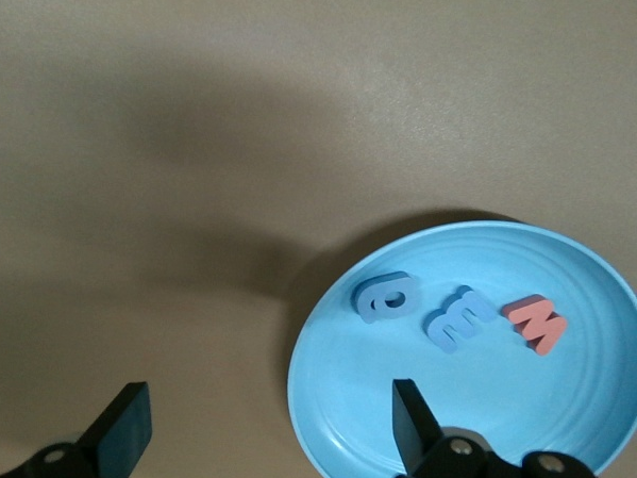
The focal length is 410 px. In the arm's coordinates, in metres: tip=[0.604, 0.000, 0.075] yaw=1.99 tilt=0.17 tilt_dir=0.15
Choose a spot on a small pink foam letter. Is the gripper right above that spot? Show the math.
Small pink foam letter: at (534, 316)
Where the gripper would land: (285, 300)
Gap right in the image ≈ 0.139 m
Gap up in the image ≈ -0.005 m
Image right, in the arm's axes = (cos(yaw), sin(yaw)) = (cos(1.99), sin(1.99)) = (-0.407, 0.913)
Image up, in the arm's axes = (-sin(yaw), cos(yaw)) = (-0.913, -0.407)
Move = gap right · image right + gap up · image up = 0.139 · (-0.407, 0.913) + (-0.005) · (-0.913, -0.407) = (-0.052, 0.129) m
Goal = tip + move = (0.604, 0.000) + (-0.052, 0.129) = (0.552, 0.129) m
Distance to move = √((-0.052)² + 0.129²) = 0.139 m
Lined up (within 0.02 m)? 0.139 ≥ 0.02, so no
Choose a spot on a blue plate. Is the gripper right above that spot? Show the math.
Blue plate: at (567, 401)
Where the gripper would land: (285, 300)
Gap right in the image ≈ 0.169 m
Gap up in the image ≈ -0.065 m
Image right, in the arm's axes = (cos(yaw), sin(yaw)) = (cos(1.99), sin(1.99)) = (-0.407, 0.913)
Image up, in the arm's axes = (-sin(yaw), cos(yaw)) = (-0.913, -0.407)
Move = gap right · image right + gap up · image up = 0.169 · (-0.407, 0.913) + (-0.065) · (-0.913, -0.407) = (-0.009, 0.181) m
Goal = tip + move = (0.604, 0.000) + (-0.009, 0.181) = (0.595, 0.181) m
Distance to move = √((-0.009)² + 0.181²) = 0.181 m
Lined up (within 0.02 m)? 0.181 ≥ 0.02, so no
